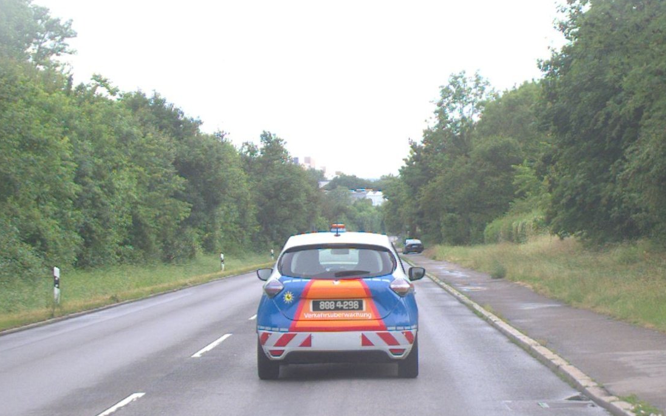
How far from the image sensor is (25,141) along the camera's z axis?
59.3 meters

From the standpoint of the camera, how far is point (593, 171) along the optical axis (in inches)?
2618

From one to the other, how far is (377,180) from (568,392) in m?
2.86

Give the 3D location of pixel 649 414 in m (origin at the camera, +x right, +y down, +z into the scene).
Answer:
(2.49, 1.62, 16.37)

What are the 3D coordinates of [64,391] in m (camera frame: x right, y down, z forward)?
(-2.70, 1.83, 20.90)

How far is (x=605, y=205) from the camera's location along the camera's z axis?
66.2 meters

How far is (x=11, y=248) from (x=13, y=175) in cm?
208

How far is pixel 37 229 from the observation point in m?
68.2

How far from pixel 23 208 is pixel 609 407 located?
40.2 m

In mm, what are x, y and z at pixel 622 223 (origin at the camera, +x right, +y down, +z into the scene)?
(9105, 498, 65379)

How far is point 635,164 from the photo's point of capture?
62.5 meters

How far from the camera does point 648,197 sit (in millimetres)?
60587

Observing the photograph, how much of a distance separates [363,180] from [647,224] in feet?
148

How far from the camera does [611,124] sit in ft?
213

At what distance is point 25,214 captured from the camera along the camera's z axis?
2274 inches

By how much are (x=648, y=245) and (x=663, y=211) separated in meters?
1.51

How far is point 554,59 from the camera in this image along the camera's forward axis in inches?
2672
